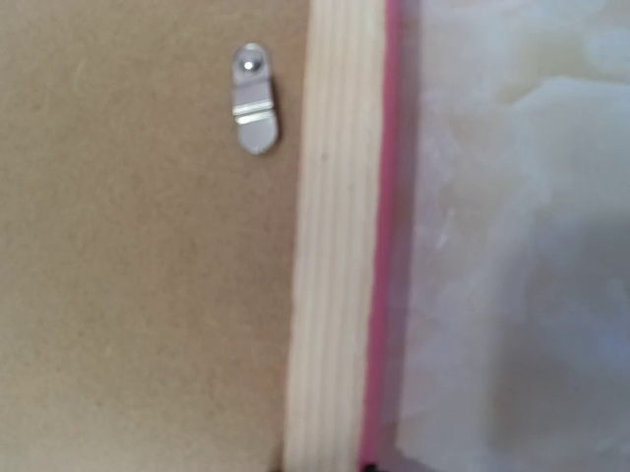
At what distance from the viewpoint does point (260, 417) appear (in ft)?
0.335

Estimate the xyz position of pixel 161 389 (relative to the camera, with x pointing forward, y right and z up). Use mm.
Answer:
(107, -33, -34)

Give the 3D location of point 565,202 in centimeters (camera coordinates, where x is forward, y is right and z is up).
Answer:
(9.1, 4.9, 0.7)

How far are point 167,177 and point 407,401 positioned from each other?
70mm

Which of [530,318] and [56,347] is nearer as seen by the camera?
[530,318]

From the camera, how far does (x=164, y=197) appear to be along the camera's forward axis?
0.356 ft

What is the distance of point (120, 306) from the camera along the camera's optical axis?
11.0 cm

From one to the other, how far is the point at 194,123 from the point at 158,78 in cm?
1.5

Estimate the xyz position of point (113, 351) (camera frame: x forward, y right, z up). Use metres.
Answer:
(0.111, -0.046, -0.027)

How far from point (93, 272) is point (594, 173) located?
11.1 cm

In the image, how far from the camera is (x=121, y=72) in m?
0.114

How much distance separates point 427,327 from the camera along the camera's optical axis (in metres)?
0.095

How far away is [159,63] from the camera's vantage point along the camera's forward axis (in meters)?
0.111

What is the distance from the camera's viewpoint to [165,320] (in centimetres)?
10.7

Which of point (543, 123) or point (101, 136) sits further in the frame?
point (101, 136)

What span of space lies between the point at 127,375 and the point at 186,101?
6.4 cm

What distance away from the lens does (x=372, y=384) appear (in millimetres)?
100

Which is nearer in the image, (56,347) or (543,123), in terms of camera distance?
(543,123)

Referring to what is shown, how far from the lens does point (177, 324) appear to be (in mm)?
106

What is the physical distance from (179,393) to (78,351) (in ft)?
0.095

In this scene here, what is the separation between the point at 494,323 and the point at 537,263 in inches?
0.56
